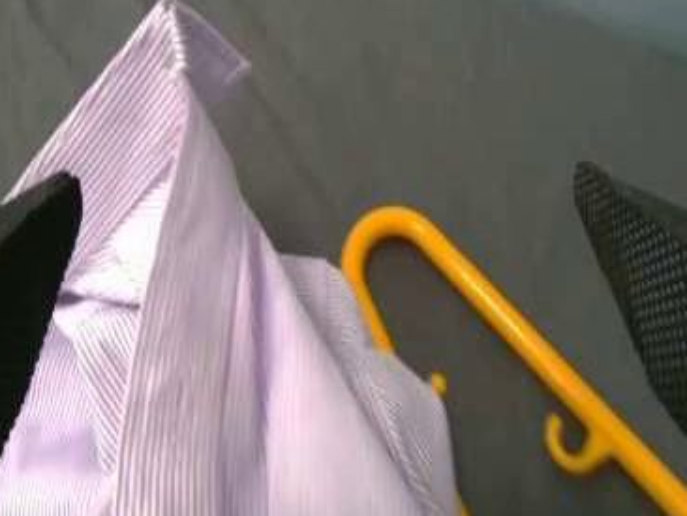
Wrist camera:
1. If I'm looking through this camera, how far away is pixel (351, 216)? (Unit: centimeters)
33.2 centimeters.
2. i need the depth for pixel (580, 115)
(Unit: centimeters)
37.7 centimeters.
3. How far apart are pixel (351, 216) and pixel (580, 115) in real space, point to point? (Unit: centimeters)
15.1 centimeters.
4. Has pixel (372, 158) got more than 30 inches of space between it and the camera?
Nope.
